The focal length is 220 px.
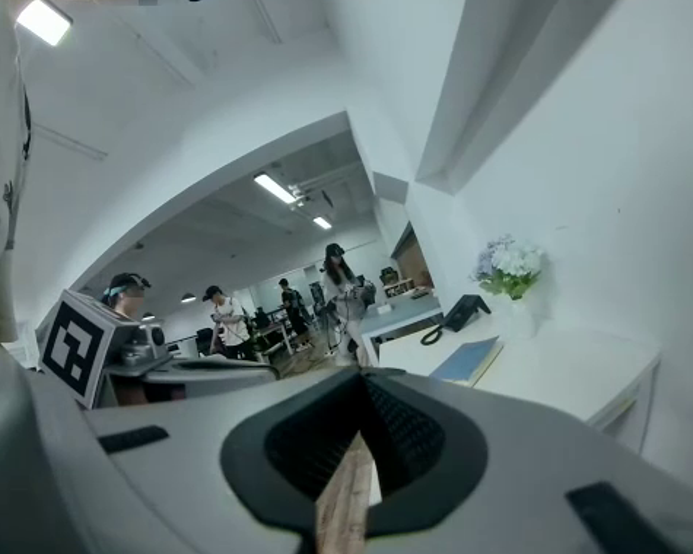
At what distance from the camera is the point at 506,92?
1.166 feet

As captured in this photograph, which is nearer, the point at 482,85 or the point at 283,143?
the point at 482,85

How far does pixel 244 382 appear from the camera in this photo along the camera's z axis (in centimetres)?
15.4

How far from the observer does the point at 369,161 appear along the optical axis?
41.55 inches

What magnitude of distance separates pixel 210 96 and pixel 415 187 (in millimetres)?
1837

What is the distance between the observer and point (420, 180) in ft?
3.275

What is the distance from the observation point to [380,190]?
127.8cm

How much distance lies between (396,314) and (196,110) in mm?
2393

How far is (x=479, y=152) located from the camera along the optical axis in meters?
0.609

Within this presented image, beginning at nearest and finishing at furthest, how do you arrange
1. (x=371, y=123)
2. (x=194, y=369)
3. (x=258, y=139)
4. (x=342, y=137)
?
(x=194, y=369), (x=371, y=123), (x=258, y=139), (x=342, y=137)

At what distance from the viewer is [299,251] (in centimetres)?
474.5

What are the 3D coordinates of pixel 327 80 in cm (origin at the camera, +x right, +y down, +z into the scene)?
(-15.1, -132.7, 116.7)

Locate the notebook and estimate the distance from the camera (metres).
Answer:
(466,362), 0.543 metres

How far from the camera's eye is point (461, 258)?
3.188ft

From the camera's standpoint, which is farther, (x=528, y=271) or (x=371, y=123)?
(x=371, y=123)

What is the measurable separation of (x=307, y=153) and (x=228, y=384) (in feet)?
11.007

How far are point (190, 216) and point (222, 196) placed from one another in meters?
0.787

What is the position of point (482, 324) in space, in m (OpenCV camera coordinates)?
(0.532, 0.196, 0.774)
